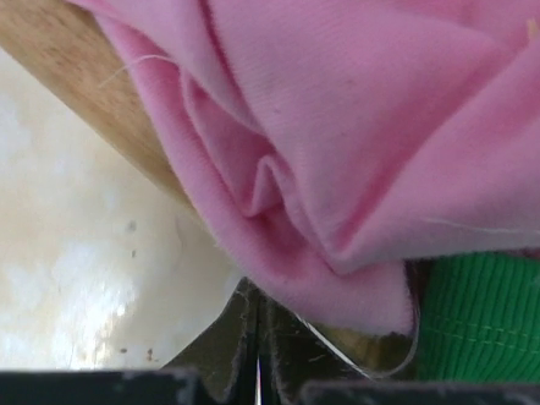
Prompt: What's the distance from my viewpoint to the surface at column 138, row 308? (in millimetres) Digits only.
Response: 146

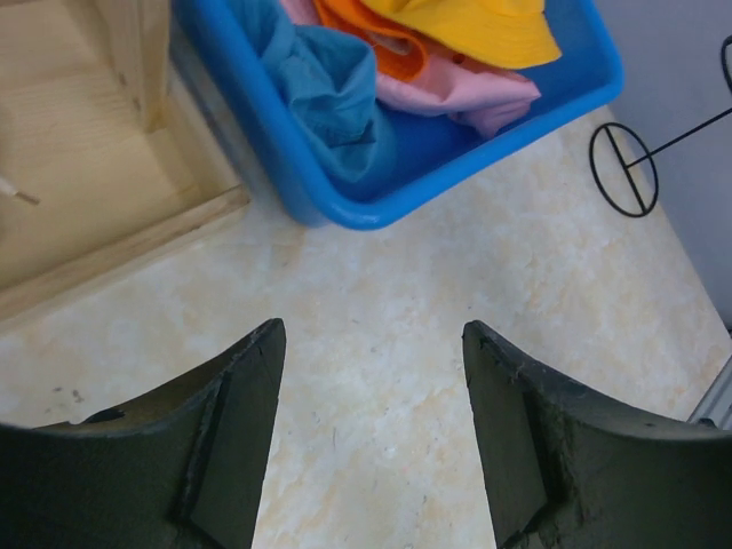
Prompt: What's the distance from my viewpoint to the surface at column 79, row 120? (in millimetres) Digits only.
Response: 335

